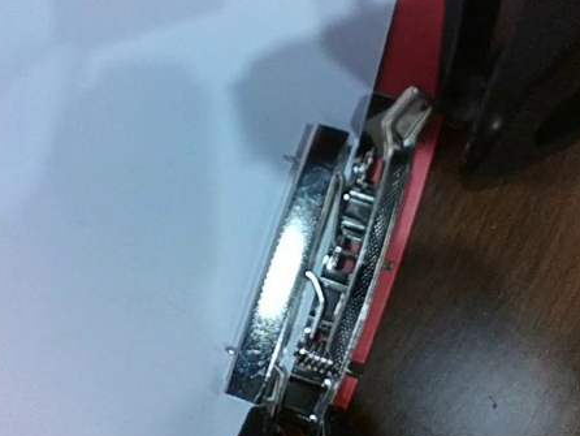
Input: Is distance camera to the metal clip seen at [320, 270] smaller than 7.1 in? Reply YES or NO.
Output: YES
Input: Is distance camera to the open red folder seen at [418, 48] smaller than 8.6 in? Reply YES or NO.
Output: YES
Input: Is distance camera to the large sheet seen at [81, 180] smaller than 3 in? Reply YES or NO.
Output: NO
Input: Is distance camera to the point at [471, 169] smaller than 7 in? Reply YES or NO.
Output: YES
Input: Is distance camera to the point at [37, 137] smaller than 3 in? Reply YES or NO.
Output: NO
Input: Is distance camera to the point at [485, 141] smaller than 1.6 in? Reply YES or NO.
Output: NO
